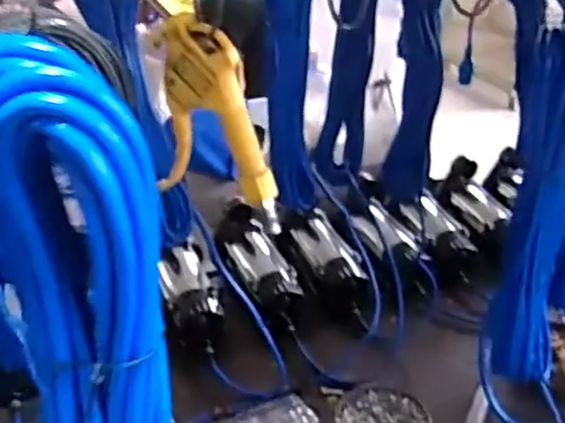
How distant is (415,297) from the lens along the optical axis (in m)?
1.25

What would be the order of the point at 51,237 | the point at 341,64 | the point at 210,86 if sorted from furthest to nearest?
the point at 341,64
the point at 210,86
the point at 51,237

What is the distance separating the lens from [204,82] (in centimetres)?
43.3

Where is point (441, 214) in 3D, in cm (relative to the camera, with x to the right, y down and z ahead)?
(32.4, 0.7, 136.5)

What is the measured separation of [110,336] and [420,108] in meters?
0.72

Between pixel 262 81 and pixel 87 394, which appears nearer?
pixel 87 394

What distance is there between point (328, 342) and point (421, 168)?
436 mm

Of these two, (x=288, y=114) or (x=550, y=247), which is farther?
(x=288, y=114)

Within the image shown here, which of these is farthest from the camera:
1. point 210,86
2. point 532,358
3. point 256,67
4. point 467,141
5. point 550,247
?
point 467,141

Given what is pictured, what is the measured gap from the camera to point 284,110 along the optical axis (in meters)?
0.84

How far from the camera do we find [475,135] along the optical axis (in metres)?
1.72

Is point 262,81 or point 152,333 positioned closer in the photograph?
point 152,333

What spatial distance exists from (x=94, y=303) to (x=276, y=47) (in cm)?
58.8

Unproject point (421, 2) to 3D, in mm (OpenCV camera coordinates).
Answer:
(182, -274, 868)

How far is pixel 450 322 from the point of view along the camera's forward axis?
1162 mm

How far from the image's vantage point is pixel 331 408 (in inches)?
39.39

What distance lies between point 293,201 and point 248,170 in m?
0.45

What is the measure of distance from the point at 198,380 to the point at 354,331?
29.3 centimetres

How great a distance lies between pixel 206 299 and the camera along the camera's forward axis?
1134 millimetres

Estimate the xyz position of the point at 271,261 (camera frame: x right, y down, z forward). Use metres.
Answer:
(-0.020, 0.093, 1.285)

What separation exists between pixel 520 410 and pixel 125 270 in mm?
887

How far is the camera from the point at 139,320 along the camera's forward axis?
275mm

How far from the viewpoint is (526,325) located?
0.64 m
